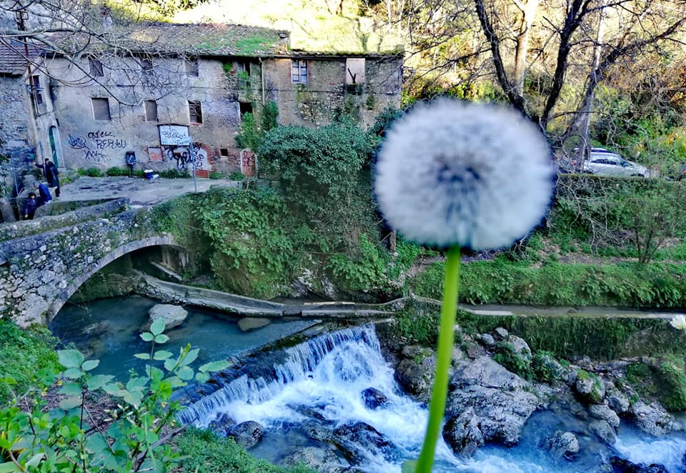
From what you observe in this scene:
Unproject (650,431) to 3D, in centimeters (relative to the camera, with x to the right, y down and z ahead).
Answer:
(741, 469, 1062)

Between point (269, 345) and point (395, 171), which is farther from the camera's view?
point (269, 345)

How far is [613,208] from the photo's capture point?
51.3 feet

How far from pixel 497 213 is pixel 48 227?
42.8 ft

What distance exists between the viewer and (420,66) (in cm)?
2011

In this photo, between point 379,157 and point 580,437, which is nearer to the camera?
point 379,157

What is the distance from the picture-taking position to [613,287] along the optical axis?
13.4 metres

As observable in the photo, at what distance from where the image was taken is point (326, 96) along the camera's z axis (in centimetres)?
1967

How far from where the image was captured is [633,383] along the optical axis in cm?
1193

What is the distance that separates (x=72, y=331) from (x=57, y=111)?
461 inches

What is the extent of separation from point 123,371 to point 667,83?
20.4 metres

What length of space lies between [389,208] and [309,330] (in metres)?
11.6

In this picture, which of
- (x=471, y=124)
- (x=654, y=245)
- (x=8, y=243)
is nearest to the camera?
(x=471, y=124)

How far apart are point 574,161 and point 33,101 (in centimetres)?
1938

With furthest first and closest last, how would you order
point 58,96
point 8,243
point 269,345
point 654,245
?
point 58,96
point 654,245
point 269,345
point 8,243

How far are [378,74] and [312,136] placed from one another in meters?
7.56

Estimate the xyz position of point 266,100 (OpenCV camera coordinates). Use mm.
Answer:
(-3415, -6109, 19797)

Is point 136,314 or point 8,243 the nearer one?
point 8,243

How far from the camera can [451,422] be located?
10141mm

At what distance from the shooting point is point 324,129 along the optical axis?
13781 millimetres

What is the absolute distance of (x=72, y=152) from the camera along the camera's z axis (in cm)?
1961

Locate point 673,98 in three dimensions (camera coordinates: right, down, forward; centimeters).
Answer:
(1352, -563, 1805)

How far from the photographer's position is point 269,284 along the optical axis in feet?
46.3
